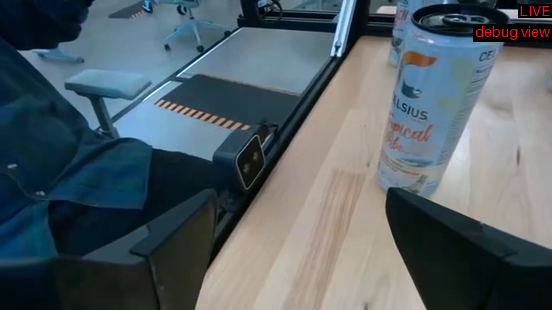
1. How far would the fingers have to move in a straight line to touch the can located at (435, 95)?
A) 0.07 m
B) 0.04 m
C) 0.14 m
C
